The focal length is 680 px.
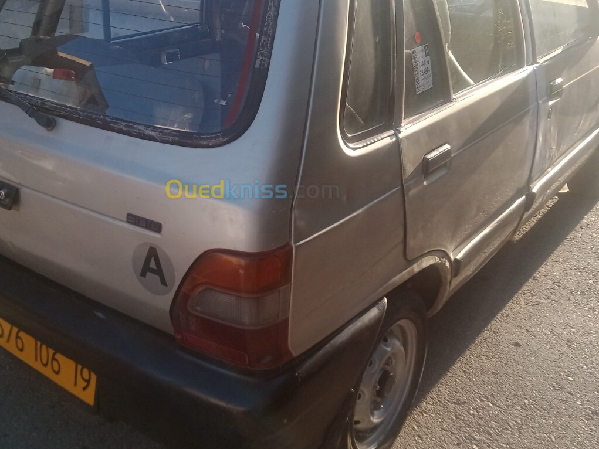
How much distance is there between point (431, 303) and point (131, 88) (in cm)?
133

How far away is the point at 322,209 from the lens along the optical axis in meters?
1.70

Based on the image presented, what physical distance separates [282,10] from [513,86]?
1.31 metres

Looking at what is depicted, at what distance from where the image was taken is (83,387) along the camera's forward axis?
1896 millimetres

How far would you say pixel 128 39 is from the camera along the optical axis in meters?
2.04

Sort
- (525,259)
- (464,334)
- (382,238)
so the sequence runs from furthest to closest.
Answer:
(525,259) > (464,334) > (382,238)

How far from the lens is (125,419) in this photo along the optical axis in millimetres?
1846

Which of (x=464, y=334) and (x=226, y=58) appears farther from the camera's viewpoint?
(x=464, y=334)

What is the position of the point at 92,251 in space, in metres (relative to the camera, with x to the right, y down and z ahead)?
(-0.56, 0.07, 1.80)

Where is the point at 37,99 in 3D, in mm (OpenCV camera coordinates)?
(-759, -363, 1912)

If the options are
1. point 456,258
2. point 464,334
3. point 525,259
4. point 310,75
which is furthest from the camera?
point 525,259

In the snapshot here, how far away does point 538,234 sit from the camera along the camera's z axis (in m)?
4.10

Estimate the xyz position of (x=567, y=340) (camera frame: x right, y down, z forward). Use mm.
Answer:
(1179, 508, 3125)

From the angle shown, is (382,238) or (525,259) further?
(525,259)

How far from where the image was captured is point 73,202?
1784mm

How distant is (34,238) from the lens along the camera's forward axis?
1.93 m

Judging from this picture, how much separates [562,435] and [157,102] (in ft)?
6.23

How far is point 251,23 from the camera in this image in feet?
5.51

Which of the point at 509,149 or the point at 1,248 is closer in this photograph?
the point at 1,248

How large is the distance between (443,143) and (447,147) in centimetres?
3

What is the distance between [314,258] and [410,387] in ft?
3.37

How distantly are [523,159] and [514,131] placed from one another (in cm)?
21

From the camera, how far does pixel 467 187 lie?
2396 mm
